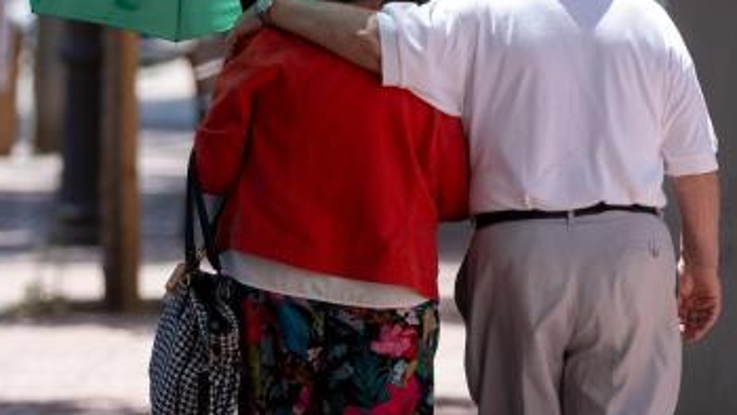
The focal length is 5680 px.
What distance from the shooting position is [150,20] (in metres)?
12.5

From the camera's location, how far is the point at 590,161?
37.5 feet

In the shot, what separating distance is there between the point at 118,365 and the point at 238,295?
35.8 ft

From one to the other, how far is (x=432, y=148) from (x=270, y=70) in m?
0.39

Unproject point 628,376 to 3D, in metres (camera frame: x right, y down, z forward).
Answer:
(0.53, 0.34, 11.56)

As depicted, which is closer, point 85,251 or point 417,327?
point 417,327

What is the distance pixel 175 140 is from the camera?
43.6 m

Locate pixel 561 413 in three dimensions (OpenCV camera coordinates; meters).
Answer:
(0.40, 0.43, 11.80)

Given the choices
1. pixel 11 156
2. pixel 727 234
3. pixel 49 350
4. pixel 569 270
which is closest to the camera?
pixel 569 270

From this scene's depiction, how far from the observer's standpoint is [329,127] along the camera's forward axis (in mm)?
11274

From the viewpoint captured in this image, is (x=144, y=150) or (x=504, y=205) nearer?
(x=504, y=205)

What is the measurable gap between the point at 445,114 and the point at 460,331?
12121 millimetres

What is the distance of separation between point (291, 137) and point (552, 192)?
0.54 meters

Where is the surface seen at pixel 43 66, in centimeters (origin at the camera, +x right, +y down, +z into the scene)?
(-229, -99, 4009)

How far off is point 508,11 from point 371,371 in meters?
0.77

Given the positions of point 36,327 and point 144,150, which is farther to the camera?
point 144,150

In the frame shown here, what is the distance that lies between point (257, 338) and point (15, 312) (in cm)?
1436

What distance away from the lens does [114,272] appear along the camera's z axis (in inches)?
999

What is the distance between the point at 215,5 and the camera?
41.5 feet

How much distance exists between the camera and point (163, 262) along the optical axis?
2941cm

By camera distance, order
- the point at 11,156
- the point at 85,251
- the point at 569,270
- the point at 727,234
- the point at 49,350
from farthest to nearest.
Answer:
the point at 11,156 > the point at 85,251 > the point at 49,350 > the point at 727,234 > the point at 569,270

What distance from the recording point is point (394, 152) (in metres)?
11.3

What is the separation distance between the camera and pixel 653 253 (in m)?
11.5
